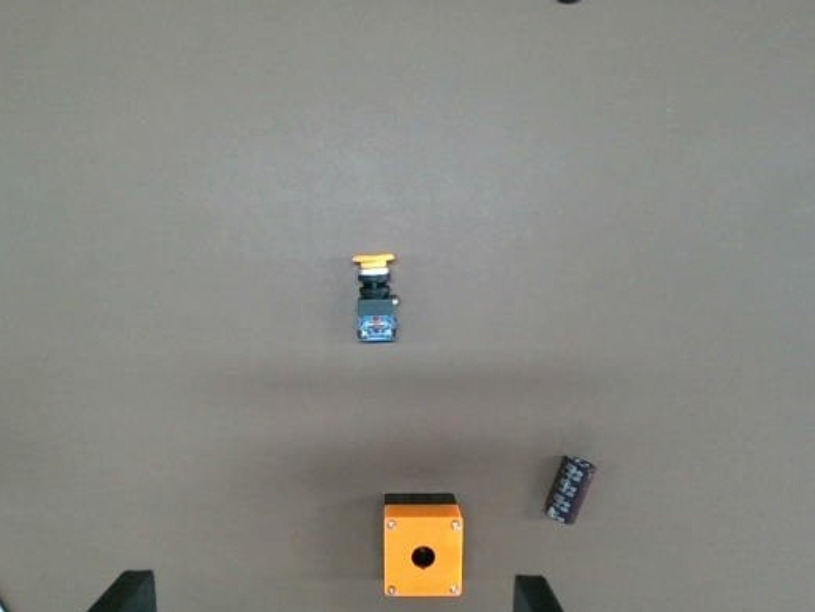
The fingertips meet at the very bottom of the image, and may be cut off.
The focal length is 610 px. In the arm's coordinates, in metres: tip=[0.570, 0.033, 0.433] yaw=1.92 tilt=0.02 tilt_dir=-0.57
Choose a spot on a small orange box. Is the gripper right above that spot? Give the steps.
Small orange box: at (424, 524)
Going straight down, the gripper lands at: (372, 372)
Offset right in the picture ≈ 0.047 m
Offset up in the picture ≈ -0.132 m
Picture right, in the arm's axes = (cos(yaw), sin(yaw)) = (cos(1.92), sin(1.92)) = (-0.342, 0.940)
Picture up, in the arm's axes = (-sin(yaw), cos(yaw)) = (-0.940, -0.342)
Move = offset right × picture right + offset up × picture up = 0.047 × (-0.342, 0.940) + (-0.132) × (-0.940, -0.342) = (0.108, 0.089) m
Goal = tip + move = (0.570, 0.033) + (0.108, 0.089) = (0.678, 0.122) m
Length of the move = √(0.108² + 0.089²) = 0.140 m
Lined up (within 0.02 m)? 0.140 ≥ 0.02, so no
